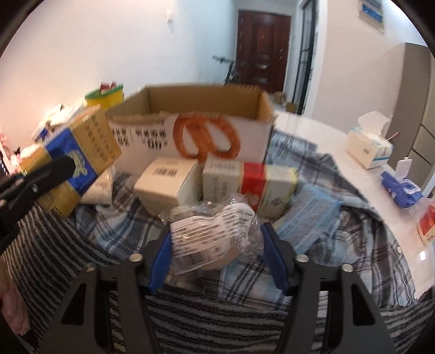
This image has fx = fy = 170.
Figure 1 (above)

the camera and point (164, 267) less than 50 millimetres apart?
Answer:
Nope.
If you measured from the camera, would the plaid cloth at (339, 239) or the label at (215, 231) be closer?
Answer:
The label.
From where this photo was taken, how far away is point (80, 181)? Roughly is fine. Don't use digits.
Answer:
One hundred one millimetres.
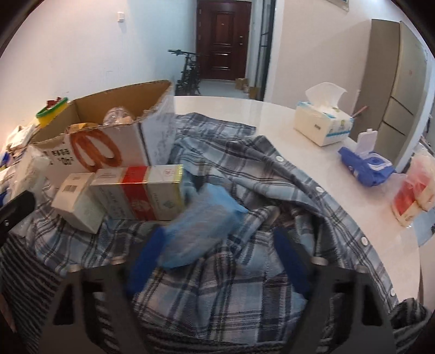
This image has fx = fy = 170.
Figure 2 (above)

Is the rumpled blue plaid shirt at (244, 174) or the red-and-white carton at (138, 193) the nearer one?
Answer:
The red-and-white carton.
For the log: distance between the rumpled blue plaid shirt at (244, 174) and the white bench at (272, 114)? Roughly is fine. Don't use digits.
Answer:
Two hundred fifty-six millimetres.
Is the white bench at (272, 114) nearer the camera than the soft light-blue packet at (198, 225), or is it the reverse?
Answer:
The soft light-blue packet.
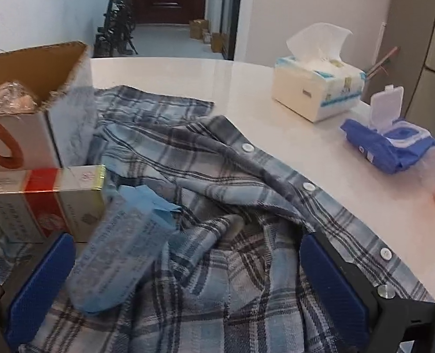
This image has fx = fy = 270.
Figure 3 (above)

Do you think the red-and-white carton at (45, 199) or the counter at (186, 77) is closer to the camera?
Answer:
The red-and-white carton.
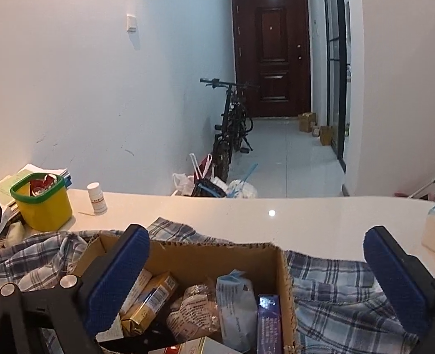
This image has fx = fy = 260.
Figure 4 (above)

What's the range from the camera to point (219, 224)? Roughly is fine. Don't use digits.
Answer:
Four hundred forty-five millimetres.
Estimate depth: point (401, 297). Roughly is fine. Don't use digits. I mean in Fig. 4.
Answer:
Sixty-six millimetres.
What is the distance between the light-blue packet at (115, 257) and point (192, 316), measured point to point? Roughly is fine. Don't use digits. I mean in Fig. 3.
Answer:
Fifty-seven millimetres.
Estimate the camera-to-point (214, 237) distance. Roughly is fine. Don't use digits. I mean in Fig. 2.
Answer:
One hundred twelve millimetres.
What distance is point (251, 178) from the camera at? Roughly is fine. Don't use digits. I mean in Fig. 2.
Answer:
One hundred ninety-six millimetres.
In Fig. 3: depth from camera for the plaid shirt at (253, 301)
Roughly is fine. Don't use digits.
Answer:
One hundred forty-four millimetres.
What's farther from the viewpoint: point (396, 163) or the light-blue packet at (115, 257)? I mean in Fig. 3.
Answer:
Point (396, 163).
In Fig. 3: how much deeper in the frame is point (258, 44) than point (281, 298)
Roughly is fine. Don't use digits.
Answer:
One thousand two hundred ninety-four millimetres.
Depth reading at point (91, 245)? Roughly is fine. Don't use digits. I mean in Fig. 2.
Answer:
One hundred thirty millimetres.
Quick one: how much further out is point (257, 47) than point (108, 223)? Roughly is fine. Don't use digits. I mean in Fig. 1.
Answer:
Two thousand six hundred seventy-one millimetres.
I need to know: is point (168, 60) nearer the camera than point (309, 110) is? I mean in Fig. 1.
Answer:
Yep.
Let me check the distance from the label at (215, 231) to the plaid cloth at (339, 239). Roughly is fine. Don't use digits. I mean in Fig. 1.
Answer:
One hundred forty-one millimetres.
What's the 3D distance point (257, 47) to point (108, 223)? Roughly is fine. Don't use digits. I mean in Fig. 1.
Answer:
Four thousand two hundred thirty-two millimetres.
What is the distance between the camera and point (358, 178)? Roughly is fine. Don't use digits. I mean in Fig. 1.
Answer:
Two hundred forty-one millimetres.
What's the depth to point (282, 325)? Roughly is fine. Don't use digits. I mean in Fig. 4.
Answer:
One hundred ninety-three millimetres.
